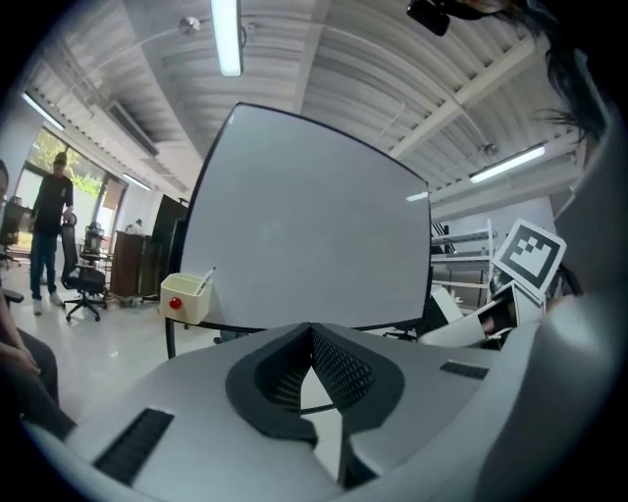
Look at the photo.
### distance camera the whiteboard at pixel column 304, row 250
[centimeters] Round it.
49 centimeters.

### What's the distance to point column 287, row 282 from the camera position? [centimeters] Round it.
47 centimeters.

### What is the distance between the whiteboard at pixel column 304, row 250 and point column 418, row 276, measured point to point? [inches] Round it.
25 inches.

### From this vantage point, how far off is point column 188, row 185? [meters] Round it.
2.88 meters.

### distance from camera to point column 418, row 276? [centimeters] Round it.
68 centimeters.

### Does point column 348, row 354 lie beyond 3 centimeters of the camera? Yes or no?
Yes.

